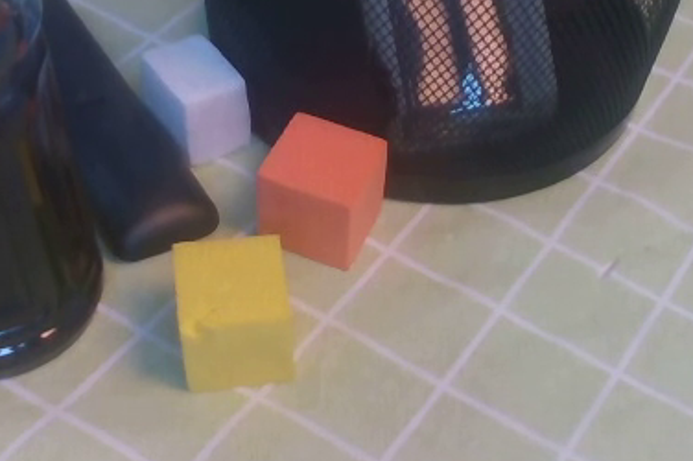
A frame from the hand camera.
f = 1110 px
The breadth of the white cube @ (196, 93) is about 3.5 cm.
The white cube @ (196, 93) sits 41.5 cm from the camera.
